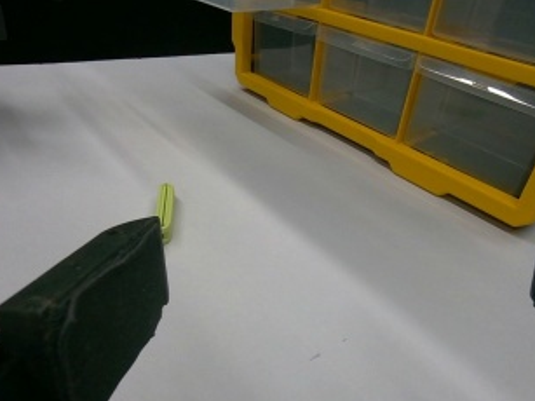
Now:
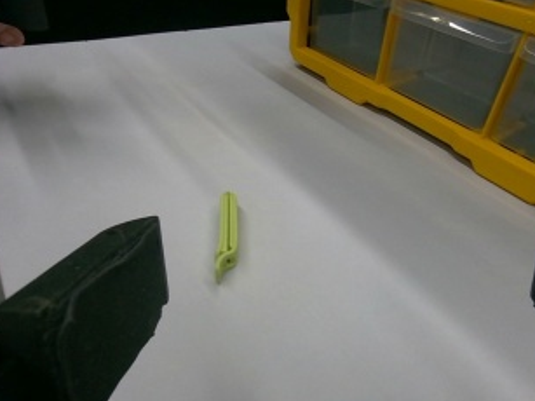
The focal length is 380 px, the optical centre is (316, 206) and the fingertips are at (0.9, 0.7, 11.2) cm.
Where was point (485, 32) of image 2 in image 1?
[389, 52]
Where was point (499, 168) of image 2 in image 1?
[411, 167]
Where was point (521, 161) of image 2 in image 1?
[429, 160]
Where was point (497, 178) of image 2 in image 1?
[410, 176]
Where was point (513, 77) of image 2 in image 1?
[415, 90]
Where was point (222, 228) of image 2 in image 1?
[158, 210]
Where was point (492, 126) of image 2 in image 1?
[404, 132]
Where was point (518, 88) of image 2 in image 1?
[421, 99]
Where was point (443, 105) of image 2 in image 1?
[367, 118]
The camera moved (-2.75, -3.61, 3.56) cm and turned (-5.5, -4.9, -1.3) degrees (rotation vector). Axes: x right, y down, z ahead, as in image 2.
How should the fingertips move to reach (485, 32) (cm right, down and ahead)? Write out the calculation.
Same point in image 1: (389, 52)
Lens distortion: small
Without the rotation = (389, 52) rotated by (5.5, 4.9, 1.3) degrees = (432, 6)
Parallax in x = 432 - 485 = -53 px
Pixels from centre = 432 - 316 = 116 px
Depth = (focal length × move right - pixels from centre × move ahead) / parallax = (380 × (-2.75) - 116 × 3.56) / (-53) = (-1045 - 412.96) / (-53) = -1457.96 / (-53) = 27.5 cm
Right of the camera ≈ 12.3 cm
Down from the camera ≈ -12.7 cm
Offset = (right, down, depth) - fingertips = (12.3, -12.7, 27.5) - (0.9, 0.7, 11.2) = (11.4, -13.4, 16.3) cm
Between the fingers? no
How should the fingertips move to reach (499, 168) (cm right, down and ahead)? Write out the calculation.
Same point in image 1: (411, 167)
Lens distortion: small
Without the rotation = (411, 167) rotated by (5.5, 4.9, 1.3) degrees = (449, 131)
Parallax in x = 449 - 499 = -50 px
Pixels from centre = 449 - 316 = 133 px
Depth = (focal length × move right - pixels from centre × move ahead) / parallax = (380 × (-2.75) - 133 × 3.56) / (-50) = (-1045 - 473.48) / (-50) = -1518.48 / (-50) = 30.4 cm
Right of the camera = (x - centre x) × depth / focal length = (499 - 316) × 30.4 / 380 = 14.6 cm
Down from the camera = (y - centre y) × depth / focal length = (168 - 206) × 30.4 / 380 = -3.0 cm
Offset = (right, down, depth) - fingertips = (14.6, -3.0, 30.4) - (0.9, 0.7, 11.2) = (13.7, -3.7, 19.2) cm
Between the fingers? no
